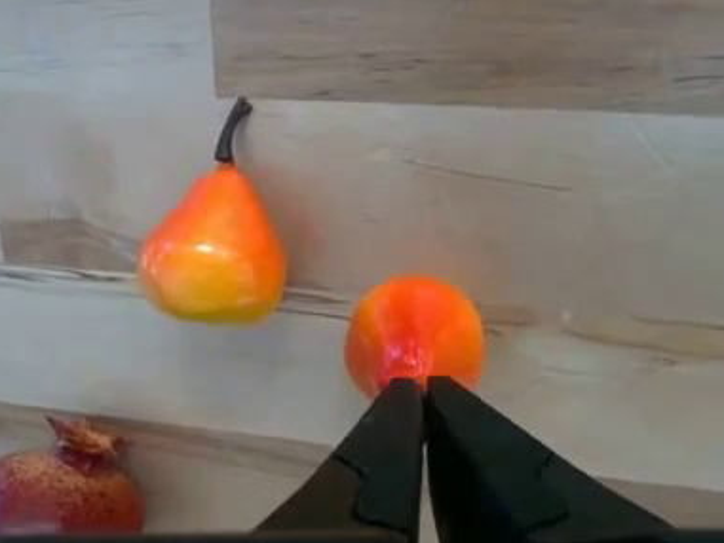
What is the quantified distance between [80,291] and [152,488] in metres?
0.063

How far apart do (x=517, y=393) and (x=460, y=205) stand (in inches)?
1.92

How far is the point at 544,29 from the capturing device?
0.405ft

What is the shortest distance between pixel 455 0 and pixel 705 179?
0.063 metres

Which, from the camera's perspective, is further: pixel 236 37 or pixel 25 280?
pixel 25 280

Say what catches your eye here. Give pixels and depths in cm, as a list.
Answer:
- dark red pomegranate [42, 504]: 15.1 cm
- little orange pear [211, 251]: 12.6 cm
- small orange-red round fruit [415, 333]: 12.7 cm

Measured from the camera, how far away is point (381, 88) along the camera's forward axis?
0.133 m

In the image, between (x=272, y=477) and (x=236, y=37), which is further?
(x=272, y=477)

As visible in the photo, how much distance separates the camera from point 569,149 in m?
0.130

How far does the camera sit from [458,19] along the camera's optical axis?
0.413 ft

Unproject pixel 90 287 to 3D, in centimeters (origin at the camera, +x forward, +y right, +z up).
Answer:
(16.3, -7.2, -0.4)

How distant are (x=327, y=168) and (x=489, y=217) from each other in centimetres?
3.8

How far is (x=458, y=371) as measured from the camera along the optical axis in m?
0.128

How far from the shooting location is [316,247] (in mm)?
147

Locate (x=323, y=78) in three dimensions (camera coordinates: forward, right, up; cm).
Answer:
(13.5, -0.8, 4.2)

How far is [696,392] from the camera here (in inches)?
5.54

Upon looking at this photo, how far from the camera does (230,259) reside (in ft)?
0.415

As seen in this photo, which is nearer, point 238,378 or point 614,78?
point 614,78
